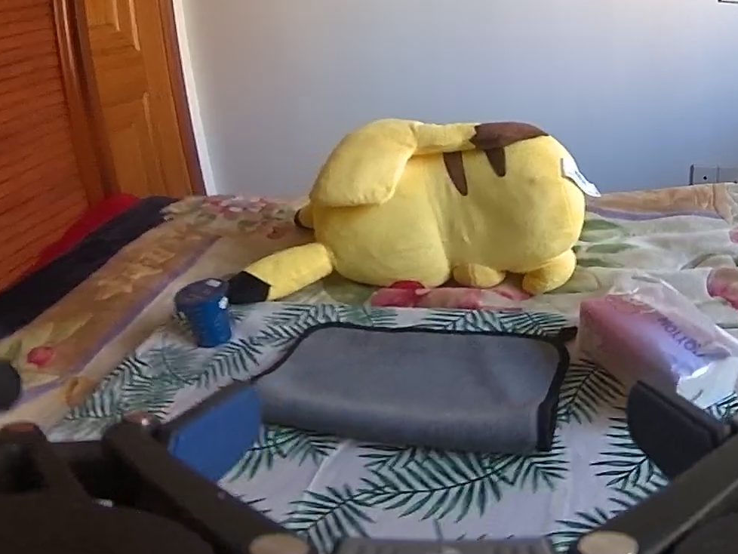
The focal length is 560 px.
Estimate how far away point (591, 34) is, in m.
1.541
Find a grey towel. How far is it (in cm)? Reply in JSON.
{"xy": [399, 386], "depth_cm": 52.5}
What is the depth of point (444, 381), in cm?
52.8
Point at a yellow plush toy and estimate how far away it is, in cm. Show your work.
Pixel: (471, 203)
Opposite edges: (409, 121), (414, 280)
Span in pixels = √((414 - 409)² + (280 - 121)²) = 159 px
Real span ≈ 22.0 cm
Depth = focal length × real span / span in pixels = 560 × 22.0 / 159 = 77.5 cm
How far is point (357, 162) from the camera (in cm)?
73.4
